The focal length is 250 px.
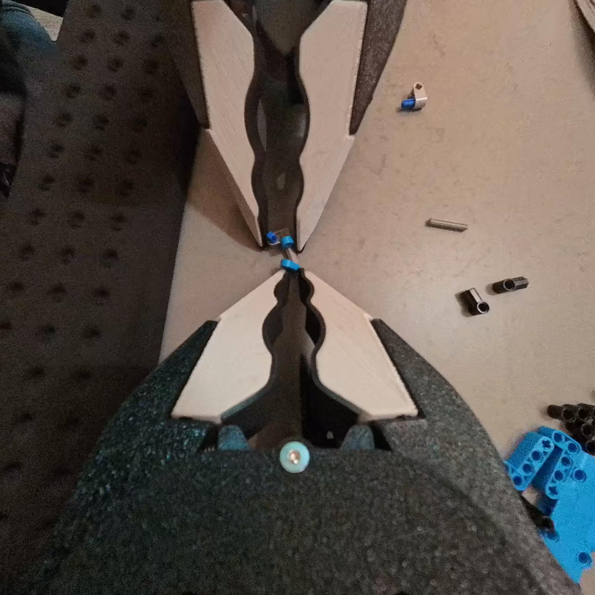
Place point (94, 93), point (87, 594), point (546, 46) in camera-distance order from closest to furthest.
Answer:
1. point (87, 594)
2. point (94, 93)
3. point (546, 46)

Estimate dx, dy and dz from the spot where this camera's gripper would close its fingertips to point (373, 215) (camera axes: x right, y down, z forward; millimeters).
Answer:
(51, -39, 11)

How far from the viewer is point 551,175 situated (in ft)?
0.546

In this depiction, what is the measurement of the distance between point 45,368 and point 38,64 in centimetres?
35.8

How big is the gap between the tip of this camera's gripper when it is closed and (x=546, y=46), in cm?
25.5

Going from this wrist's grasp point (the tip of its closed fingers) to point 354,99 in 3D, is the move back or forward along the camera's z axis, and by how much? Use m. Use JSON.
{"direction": "back", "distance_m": 0.047}

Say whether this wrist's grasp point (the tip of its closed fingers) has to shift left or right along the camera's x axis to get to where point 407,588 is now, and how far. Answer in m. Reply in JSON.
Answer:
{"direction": "right", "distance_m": 0.017}

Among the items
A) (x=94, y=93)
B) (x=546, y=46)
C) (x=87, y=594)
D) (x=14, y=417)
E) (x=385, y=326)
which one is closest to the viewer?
(x=87, y=594)

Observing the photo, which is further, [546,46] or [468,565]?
[546,46]

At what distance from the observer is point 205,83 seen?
108mm

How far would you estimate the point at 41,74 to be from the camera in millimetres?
271

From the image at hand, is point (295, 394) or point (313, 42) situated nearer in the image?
point (313, 42)

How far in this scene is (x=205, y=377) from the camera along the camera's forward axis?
73mm

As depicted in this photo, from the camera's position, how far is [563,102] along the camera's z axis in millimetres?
176

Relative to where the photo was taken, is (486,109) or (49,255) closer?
(49,255)

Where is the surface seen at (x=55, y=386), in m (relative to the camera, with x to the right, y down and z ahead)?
(-0.122, 0.045, 0.126)

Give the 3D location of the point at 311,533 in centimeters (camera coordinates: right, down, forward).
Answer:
(0.2, 3.9, 4.2)

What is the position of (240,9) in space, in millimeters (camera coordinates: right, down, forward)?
(-24, -120, 104)

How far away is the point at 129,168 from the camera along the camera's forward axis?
148 millimetres

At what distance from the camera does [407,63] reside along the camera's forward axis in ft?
0.605

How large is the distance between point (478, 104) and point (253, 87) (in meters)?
0.168

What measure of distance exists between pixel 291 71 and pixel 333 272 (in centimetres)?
15.6

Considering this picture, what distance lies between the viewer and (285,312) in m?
0.152

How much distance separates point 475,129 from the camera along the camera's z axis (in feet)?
0.570

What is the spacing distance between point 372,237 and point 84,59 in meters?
0.219

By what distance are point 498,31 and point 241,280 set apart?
269mm

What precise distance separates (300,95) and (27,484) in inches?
10.78
